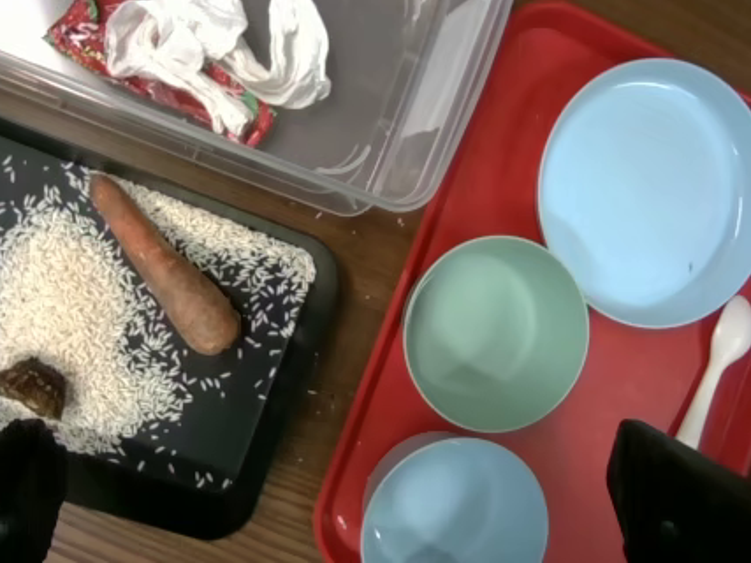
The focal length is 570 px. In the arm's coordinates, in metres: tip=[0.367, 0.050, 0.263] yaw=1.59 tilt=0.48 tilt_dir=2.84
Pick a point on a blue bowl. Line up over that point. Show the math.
Blue bowl: at (458, 502)
Where the gripper would land: (265, 300)
Gap right in the image ≈ 0.131 m
Gap up in the image ≈ -0.139 m
Image right, in the arm's axes = (cos(yaw), sin(yaw)) = (cos(1.59), sin(1.59)) = (-0.019, 1.000)
Image up, in the arm's axes = (-sin(yaw), cos(yaw)) = (-1.000, -0.019)
Move = gap right × image right + gap up × image up = 0.131 × (-0.019, 1.000) + (-0.139) × (-1.000, -0.019) = (0.137, 0.134) m
Target = tip + move = (0.367, 0.050) + (0.137, 0.134) = (0.504, 0.184) m
Distance to move = √(0.137² + 0.134²) = 0.192 m
Lined up before the move (within 0.02 m)? 0.192 ≥ 0.02, so no
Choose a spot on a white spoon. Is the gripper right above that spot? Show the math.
White spoon: at (721, 352)
Where the gripper would land: (265, 300)
Gap right in the image ≈ 0.331 m
Gap up in the image ≈ -0.041 m
Image right, in the arm's axes = (cos(yaw), sin(yaw)) = (cos(1.59), sin(1.59)) = (-0.019, 1.000)
Image up, in the arm's axes = (-sin(yaw), cos(yaw)) = (-1.000, -0.019)
Move = gap right × image right + gap up × image up = 0.331 × (-0.019, 1.000) + (-0.041) × (-1.000, -0.019) = (0.035, 0.332) m
Target = tip + move = (0.367, 0.050) + (0.035, 0.332) = (0.402, 0.382) m
Distance to move = √(0.035² + 0.332²) = 0.334 m
Lined up (within 0.02 m)? 0.334 ≥ 0.02, so no
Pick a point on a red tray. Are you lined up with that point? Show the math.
Red tray: at (512, 106)
Where the gripper would land: (265, 300)
Gap right in the image ≈ 0.166 m
Gap up in the image ≈ 0.131 m
Image right, in the arm's axes = (cos(yaw), sin(yaw)) = (cos(1.59), sin(1.59)) = (-0.019, 1.000)
Image up, in the arm's axes = (-sin(yaw), cos(yaw)) = (-1.000, -0.019)
Move = gap right × image right + gap up × image up = 0.166 × (-0.019, 1.000) + 0.131 × (-1.000, -0.019) = (-0.134, 0.164) m
Target = tip + move = (0.367, 0.050) + (-0.134, 0.164) = (0.233, 0.214) m
Distance to move = √((-0.134)² + 0.164²) = 0.212 m
Lined up (within 0.02 m)? 0.212 ≥ 0.02, so no
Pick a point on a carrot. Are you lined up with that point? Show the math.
Carrot: at (164, 264)
Where the gripper would land: (265, 300)
Gap right in the image ≈ -0.059 m
Gap up in the image ≈ 0.024 m
Image right, in the arm's axes = (cos(yaw), sin(yaw)) = (cos(1.59), sin(1.59)) = (-0.019, 1.000)
Image up, in the arm's axes = (-sin(yaw), cos(yaw)) = (-1.000, -0.019)
Move = gap right × image right + gap up × image up = -0.059 × (-0.019, 1.000) + 0.024 × (-1.000, -0.019) = (-0.023, -0.059) m
Target = tip + move = (0.367, 0.050) + (-0.023, -0.059) = (0.344, -0.009) m
Distance to move = √((-0.023)² + (-0.059)²) = 0.063 m
Lined up (within 0.02 m)? 0.063 ≥ 0.02, so no
